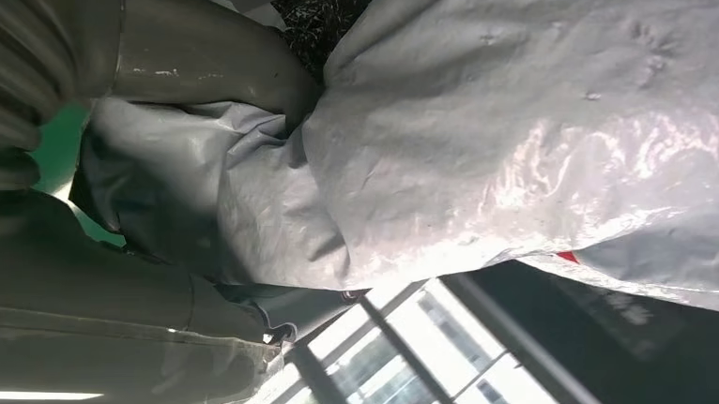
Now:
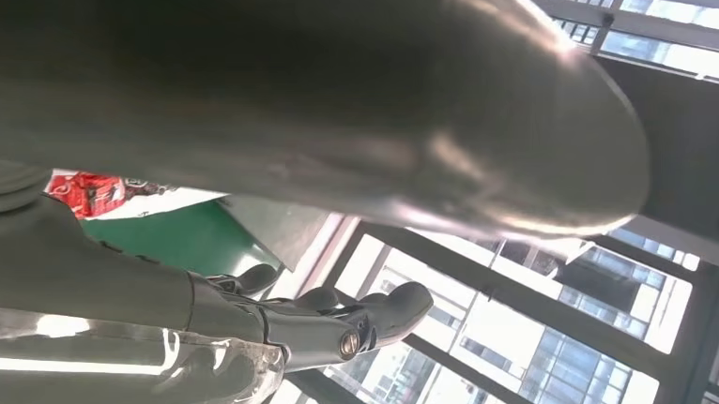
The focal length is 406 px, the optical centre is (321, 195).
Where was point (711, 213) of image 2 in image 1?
out of view
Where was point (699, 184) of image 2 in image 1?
out of view
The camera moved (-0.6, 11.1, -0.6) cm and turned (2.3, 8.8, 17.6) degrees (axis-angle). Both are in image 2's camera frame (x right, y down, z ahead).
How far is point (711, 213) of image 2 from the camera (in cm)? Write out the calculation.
Match in image 1: out of view, so can't triangulate
Estimated depth: about 29.0 cm
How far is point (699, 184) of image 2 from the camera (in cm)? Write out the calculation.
Match in image 1: out of view, so can't triangulate
Estimated depth: about 29.8 cm
